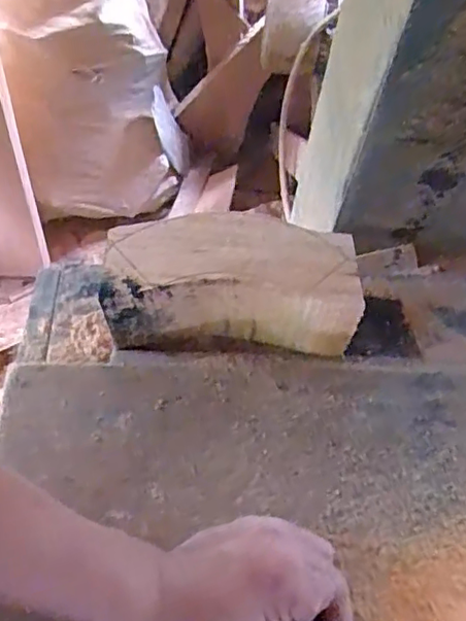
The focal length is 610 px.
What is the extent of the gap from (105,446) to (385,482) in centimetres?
20.9

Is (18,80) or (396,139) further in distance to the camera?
(18,80)

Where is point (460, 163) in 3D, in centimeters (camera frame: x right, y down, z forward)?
(18.0, -11.7, 47.8)

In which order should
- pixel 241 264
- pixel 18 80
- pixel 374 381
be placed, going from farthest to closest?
1. pixel 18 80
2. pixel 374 381
3. pixel 241 264

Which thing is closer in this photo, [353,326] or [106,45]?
[353,326]

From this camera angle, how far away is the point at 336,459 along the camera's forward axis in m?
0.46

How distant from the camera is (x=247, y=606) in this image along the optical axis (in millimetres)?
355

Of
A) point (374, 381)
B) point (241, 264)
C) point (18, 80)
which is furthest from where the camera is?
point (18, 80)

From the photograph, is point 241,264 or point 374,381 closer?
point 241,264

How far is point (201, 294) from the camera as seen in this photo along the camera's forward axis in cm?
45.0

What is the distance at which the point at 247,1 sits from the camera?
4.648ft

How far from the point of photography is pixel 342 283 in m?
0.43

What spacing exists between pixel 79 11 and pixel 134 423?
989 millimetres

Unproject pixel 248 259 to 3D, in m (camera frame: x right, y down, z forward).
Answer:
(0.012, -0.037, 0.437)

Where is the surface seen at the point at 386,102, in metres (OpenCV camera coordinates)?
(0.110, -0.150, 0.432)

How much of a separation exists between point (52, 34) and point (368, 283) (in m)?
0.93

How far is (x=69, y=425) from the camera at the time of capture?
1.528 ft

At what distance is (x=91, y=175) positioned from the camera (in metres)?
1.40

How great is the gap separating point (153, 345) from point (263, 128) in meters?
1.09

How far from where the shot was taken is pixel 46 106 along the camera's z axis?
126.6 cm

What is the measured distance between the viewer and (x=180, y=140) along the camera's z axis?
1507mm

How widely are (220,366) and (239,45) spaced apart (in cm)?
111.5

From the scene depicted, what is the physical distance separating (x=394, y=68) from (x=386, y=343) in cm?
23.1
